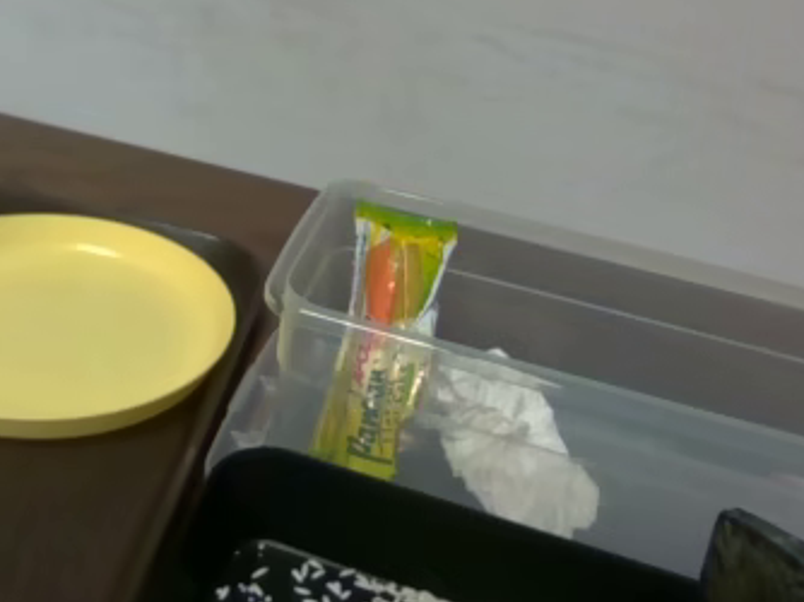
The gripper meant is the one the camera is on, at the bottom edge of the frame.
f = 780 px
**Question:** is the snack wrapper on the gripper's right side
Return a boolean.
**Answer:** true

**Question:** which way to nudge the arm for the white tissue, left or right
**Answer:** right

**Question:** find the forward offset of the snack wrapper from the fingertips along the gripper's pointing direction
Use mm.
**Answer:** 258

